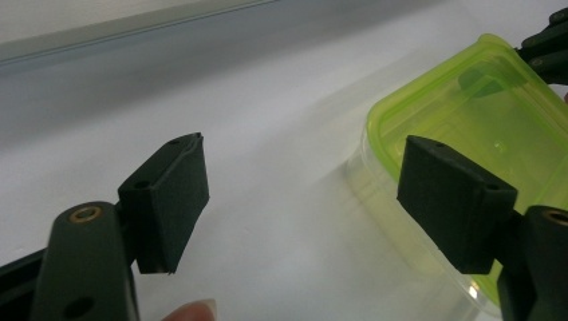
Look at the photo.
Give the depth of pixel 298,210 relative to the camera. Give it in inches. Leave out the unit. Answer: 6.3
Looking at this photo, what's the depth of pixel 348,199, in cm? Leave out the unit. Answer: 17.1
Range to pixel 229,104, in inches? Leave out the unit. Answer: 6.8
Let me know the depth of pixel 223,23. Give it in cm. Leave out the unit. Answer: 19.6
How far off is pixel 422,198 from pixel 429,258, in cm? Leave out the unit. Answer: 9.7
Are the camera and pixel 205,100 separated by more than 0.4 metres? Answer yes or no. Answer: No.
